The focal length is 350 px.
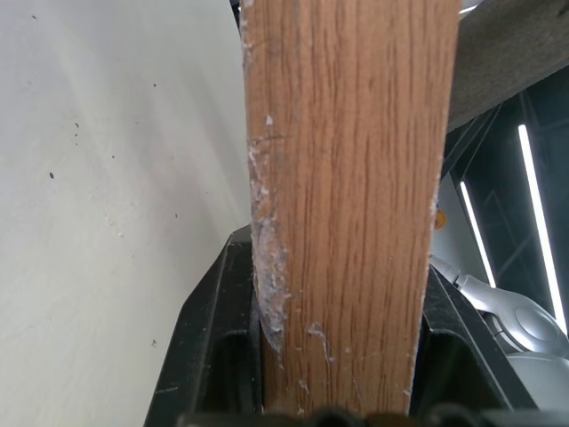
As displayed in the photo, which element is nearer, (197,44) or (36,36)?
(36,36)

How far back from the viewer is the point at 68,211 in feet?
0.530

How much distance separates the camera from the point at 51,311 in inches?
5.56

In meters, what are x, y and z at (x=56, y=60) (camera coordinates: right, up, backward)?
(-0.116, 0.079, -0.175)

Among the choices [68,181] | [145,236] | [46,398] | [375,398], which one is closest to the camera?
[375,398]

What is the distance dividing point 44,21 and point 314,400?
0.213m

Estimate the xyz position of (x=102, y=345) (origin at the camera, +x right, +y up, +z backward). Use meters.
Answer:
(-0.085, -0.061, -0.162)

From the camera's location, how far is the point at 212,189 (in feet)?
0.977

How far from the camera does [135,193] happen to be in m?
0.209

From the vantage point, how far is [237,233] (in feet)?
0.286

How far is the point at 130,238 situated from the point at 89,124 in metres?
0.065

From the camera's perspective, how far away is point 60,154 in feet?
0.538

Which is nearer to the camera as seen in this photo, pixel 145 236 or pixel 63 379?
pixel 63 379

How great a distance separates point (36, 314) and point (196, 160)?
0.559ft

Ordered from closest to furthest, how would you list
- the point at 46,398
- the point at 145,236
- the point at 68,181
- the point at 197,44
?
the point at 46,398
the point at 68,181
the point at 145,236
the point at 197,44

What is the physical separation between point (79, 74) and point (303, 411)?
0.202 m

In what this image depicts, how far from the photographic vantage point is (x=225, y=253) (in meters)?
0.076

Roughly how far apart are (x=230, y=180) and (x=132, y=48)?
13.7 centimetres

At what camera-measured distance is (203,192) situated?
281mm

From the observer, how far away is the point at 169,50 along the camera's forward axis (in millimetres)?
280

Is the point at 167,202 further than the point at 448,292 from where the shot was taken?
Yes

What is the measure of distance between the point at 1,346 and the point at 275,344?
0.384 feet

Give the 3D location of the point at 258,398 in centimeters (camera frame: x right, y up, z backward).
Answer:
(-0.5, -3.3, -6.2)
